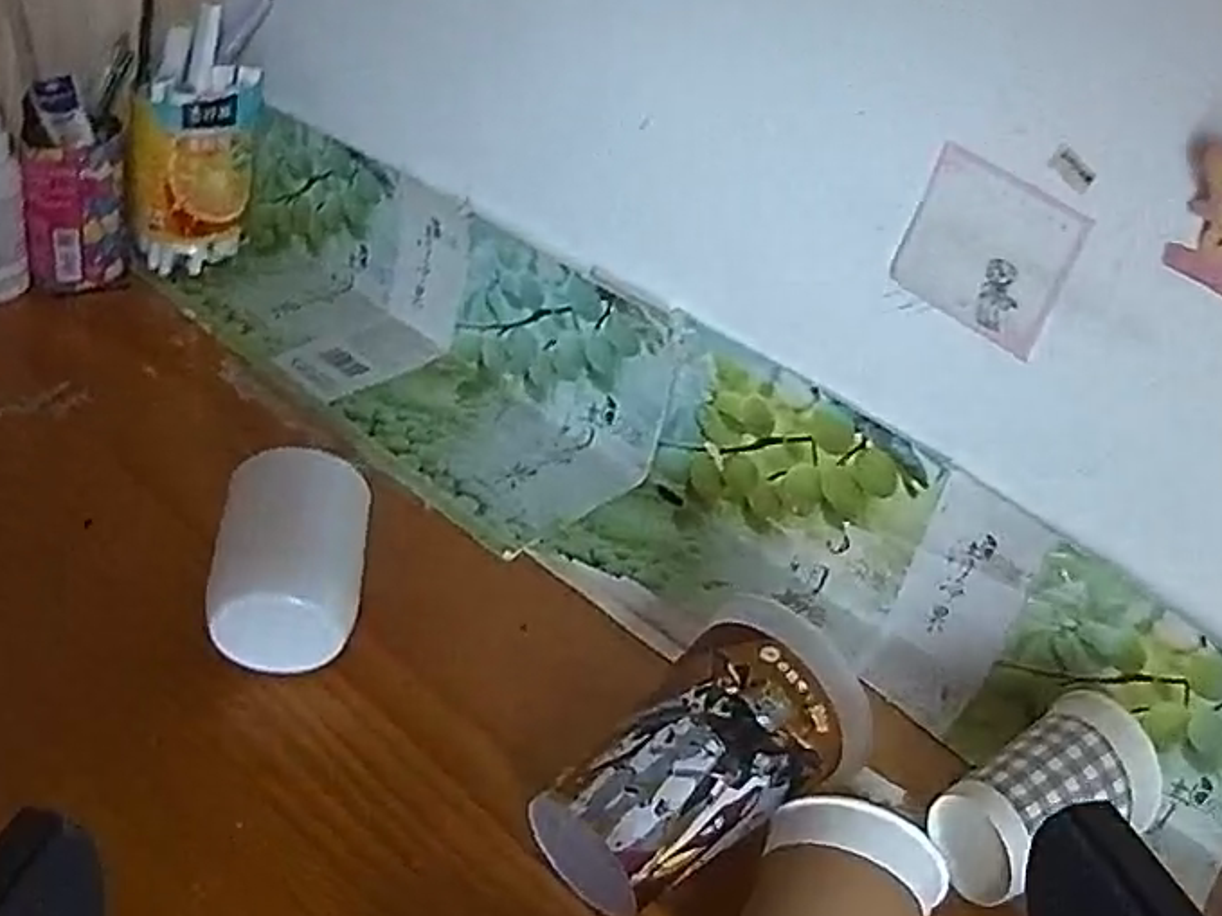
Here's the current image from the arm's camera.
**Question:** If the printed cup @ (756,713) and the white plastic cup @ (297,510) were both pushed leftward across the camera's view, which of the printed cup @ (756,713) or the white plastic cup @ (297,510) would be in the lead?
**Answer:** the white plastic cup

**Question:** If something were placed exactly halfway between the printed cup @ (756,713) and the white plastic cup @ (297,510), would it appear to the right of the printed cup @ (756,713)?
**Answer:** no

